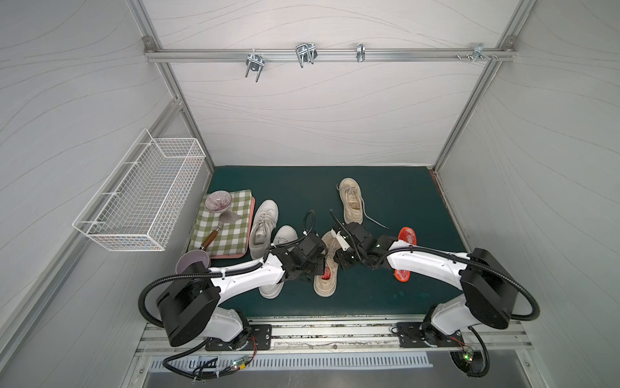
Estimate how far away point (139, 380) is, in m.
0.69
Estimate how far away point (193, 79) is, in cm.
92.0
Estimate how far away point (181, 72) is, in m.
0.88
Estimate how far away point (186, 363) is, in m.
0.71
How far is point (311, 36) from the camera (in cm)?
79.0
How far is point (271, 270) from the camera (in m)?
0.56
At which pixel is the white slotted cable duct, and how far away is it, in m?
(195, 365), 0.713 m
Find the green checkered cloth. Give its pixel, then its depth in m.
(232, 238), 0.976 m
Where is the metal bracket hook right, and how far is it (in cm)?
(478, 51), 77.5 cm
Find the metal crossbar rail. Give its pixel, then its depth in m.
(150, 55), 0.780 m
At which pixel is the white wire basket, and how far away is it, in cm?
(136, 208), 68.8 cm
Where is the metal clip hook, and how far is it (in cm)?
(360, 55), 79.0 cm
